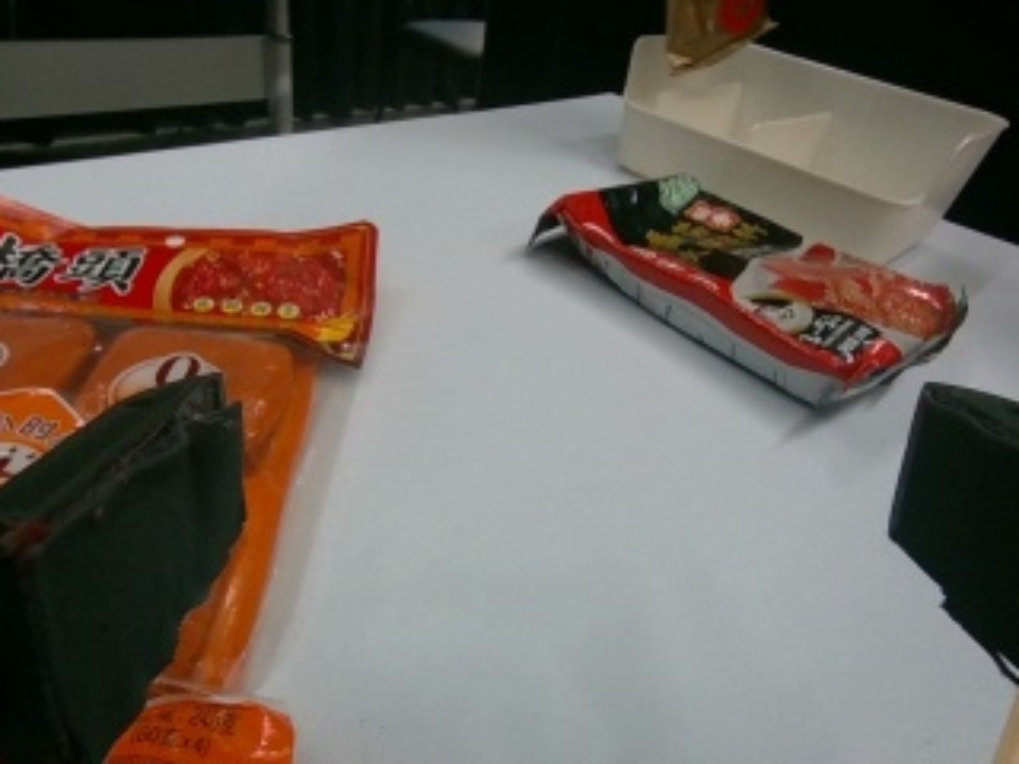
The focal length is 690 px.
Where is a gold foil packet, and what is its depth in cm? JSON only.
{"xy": [727, 33], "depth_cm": 49.2}
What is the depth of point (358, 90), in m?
2.495
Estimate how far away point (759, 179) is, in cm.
45.4
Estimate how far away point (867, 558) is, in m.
0.237
